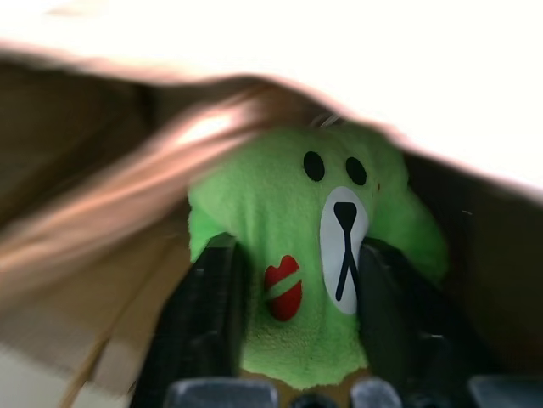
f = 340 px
Input: The spot at (316, 243) is less than 3.8 cm from camera, true? Yes or no?
Output: no
Input: What distance separates the spot at (325, 290) from the spot at (223, 266)? [centimetres] No need to be exact. Number only.
Output: 3
Input: depth of the fuzzy green toy at (314, 246)
[centimetres] No need to be exact. Number only.
Output: 9
Input: How far does the spot at (333, 337) lie from the point of view of this shot? [centimetres] No need to be exact. Number only.
Output: 9
